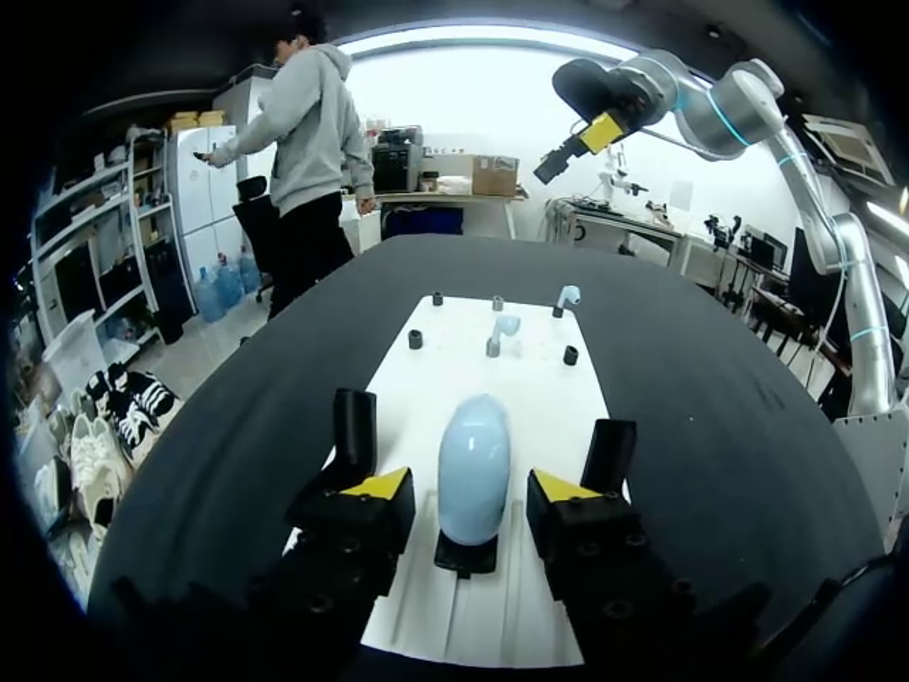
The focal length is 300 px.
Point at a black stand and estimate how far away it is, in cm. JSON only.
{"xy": [466, 551], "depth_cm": 8.7}
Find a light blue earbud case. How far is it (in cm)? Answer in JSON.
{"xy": [472, 455], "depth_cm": 8.9}
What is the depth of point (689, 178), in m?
2.080
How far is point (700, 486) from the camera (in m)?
0.136
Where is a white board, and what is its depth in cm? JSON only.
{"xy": [548, 391], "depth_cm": 19.7}
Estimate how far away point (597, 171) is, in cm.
230.7
